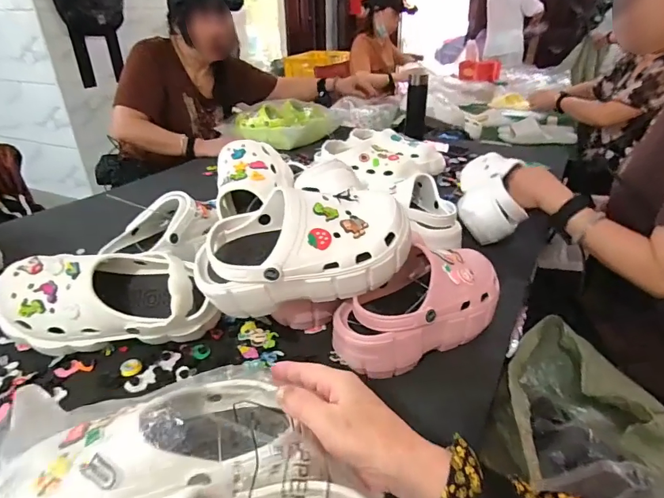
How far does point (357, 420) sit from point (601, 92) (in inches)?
92.63

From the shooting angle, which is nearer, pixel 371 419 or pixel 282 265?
pixel 371 419

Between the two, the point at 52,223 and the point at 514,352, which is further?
the point at 52,223

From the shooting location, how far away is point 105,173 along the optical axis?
5.004 ft

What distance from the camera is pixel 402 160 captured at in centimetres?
100.7

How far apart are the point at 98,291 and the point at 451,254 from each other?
1.466ft

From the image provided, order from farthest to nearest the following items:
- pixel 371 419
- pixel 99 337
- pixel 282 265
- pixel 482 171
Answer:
pixel 482 171, pixel 99 337, pixel 282 265, pixel 371 419

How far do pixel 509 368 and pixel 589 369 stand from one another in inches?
5.82

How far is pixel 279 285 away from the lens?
463 mm

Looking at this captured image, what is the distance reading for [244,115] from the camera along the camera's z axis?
1.397 metres

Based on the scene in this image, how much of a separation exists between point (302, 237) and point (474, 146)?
155.0 cm

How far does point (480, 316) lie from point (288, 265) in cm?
26.3

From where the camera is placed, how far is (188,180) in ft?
3.939

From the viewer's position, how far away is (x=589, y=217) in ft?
2.251

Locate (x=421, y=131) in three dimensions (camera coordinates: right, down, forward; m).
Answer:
(0.302, -0.396, 1.433)

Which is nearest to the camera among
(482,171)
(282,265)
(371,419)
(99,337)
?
(371,419)

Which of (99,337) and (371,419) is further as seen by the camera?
(99,337)

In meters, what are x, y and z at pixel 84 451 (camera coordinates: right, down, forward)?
(-0.182, 0.149, 0.308)

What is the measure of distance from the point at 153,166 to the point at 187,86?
0.289 m

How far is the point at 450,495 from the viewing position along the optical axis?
0.279m

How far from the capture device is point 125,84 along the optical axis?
4.141ft

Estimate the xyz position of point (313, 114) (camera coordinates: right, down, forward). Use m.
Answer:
(-0.061, -0.446, 1.405)

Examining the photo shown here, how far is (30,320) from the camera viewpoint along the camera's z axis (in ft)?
1.628
